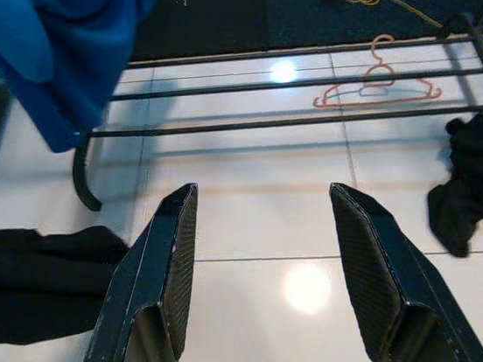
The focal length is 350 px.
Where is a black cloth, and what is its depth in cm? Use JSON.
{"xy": [479, 189], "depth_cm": 80.0}
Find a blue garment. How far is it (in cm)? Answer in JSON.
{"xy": [53, 10], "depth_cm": 38.3}
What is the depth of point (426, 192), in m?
0.861
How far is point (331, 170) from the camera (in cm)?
90.0
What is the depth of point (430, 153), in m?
0.906
